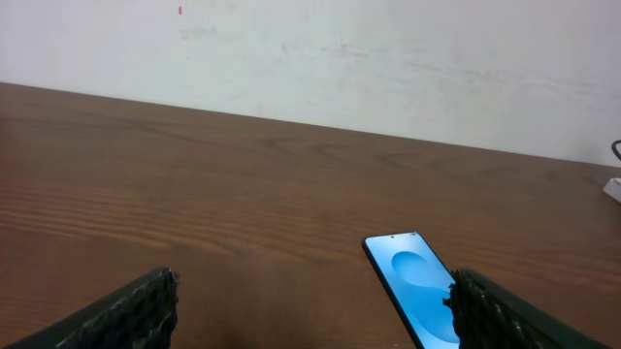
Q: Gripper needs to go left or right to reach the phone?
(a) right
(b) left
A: a
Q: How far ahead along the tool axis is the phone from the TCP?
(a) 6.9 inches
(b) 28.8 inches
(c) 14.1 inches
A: a
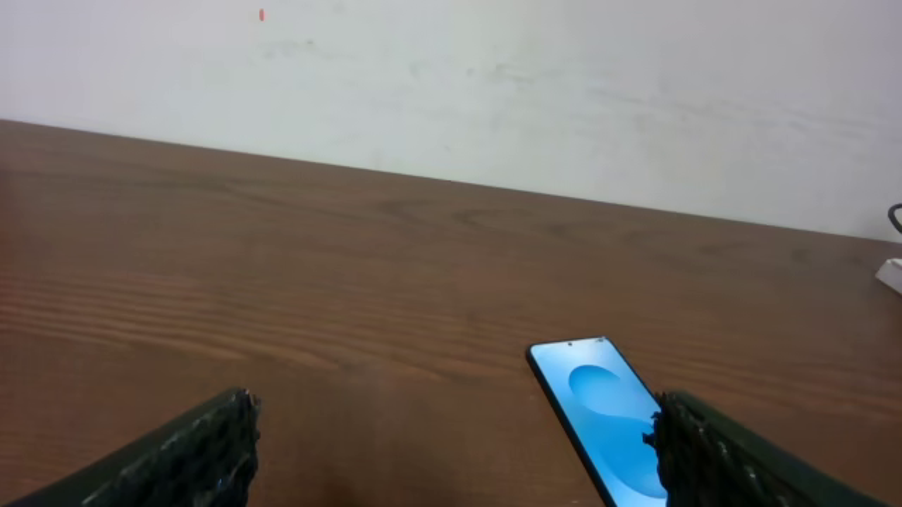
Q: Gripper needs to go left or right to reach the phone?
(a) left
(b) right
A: b
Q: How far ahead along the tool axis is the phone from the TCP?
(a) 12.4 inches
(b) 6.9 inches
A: b
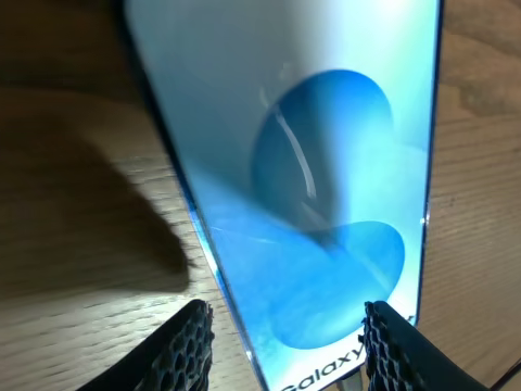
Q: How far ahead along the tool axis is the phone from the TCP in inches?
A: 0.5 inches.
